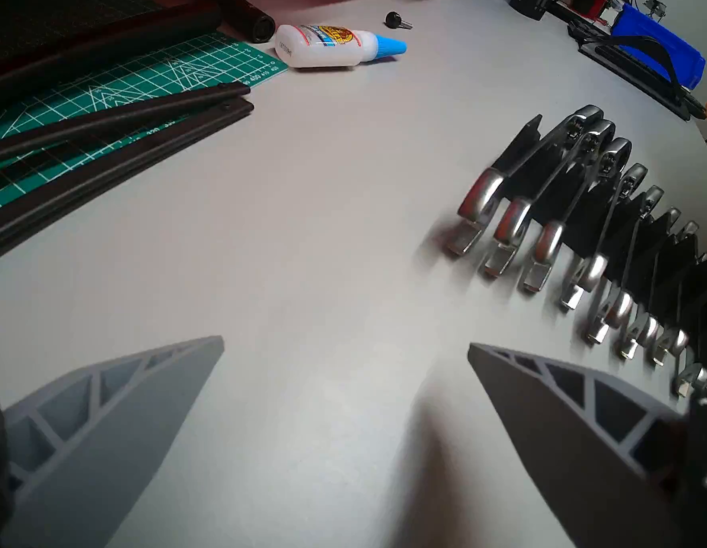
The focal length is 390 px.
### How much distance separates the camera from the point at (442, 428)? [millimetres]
I'd estimate 128 mm.

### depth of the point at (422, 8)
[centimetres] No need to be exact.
Roughly 43 cm.

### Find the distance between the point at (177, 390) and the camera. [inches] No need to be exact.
Maybe 4 in.

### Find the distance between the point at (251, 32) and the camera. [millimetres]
That's 240 mm.

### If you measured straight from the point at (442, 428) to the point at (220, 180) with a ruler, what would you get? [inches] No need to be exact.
roughly 5 in

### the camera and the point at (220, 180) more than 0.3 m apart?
no

